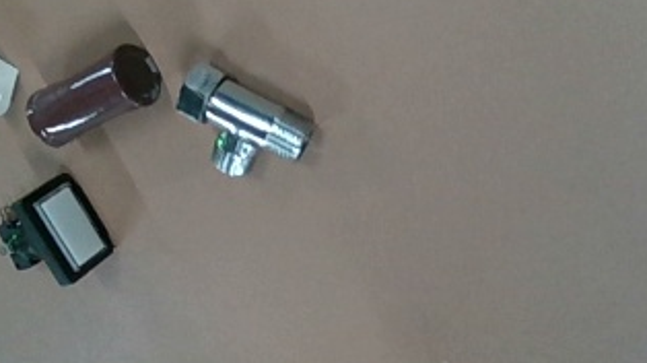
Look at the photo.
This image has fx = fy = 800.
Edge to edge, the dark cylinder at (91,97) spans 24 millimetres.
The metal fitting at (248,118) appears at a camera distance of 342 millimetres.
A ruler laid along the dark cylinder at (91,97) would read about 66 millimetres.
